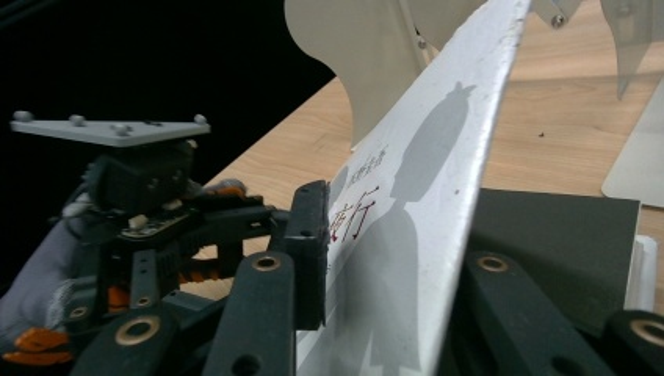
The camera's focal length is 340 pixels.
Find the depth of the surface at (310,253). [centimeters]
7.8 centimeters

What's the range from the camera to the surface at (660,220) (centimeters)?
17.0 centimeters

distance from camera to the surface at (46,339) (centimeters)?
17.0 centimeters

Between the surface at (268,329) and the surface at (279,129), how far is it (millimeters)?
508 millimeters

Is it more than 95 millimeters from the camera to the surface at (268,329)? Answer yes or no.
no

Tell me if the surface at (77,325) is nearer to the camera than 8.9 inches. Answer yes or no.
yes

